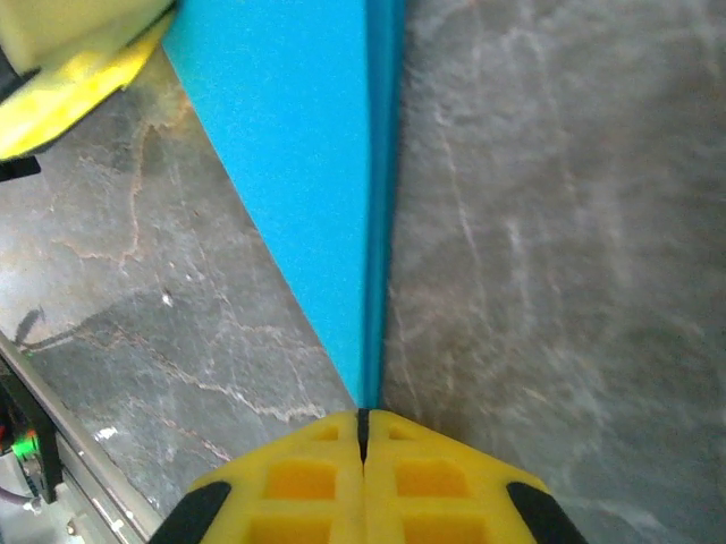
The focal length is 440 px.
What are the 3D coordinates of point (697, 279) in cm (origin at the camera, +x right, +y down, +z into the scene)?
(4.0, 0.1, 5.4)

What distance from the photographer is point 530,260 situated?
66mm

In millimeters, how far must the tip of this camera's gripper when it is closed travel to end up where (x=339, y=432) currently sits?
14

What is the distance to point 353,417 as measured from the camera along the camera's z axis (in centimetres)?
8.6

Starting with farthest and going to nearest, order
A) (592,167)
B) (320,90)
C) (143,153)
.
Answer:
(143,153) > (320,90) > (592,167)

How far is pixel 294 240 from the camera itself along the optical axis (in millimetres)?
96

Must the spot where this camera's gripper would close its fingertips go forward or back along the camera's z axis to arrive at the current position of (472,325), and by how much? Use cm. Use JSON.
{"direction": "back", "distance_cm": 1.9}

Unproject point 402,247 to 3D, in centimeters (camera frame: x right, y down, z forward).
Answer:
(0.6, -0.4, 8.0)

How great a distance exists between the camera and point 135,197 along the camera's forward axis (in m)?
0.14

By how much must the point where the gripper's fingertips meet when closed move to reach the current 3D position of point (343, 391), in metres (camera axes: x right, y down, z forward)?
(-0.006, -0.007, 0.006)

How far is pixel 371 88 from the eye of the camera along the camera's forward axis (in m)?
0.07

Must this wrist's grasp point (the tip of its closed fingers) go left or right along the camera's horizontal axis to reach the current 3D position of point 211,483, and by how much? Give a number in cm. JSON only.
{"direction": "left", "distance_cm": 2.3}

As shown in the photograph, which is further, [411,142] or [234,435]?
[234,435]

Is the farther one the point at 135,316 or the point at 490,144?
the point at 135,316

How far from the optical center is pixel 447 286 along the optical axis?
0.08m

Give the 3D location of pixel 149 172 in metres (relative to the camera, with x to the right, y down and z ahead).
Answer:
(-0.066, -0.029, 0.134)

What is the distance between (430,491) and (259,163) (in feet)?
0.24

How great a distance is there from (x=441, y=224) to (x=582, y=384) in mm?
33

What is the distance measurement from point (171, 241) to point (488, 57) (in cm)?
10.6

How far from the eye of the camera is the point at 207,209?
118 mm

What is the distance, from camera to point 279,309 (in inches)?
4.22

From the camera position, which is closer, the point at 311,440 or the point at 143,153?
the point at 311,440

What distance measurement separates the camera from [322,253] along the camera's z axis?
0.09 meters

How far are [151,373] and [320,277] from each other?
109 millimetres

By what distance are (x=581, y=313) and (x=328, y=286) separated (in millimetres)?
48

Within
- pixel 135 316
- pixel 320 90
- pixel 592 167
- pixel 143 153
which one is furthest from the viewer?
pixel 135 316

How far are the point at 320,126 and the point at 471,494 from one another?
0.218ft
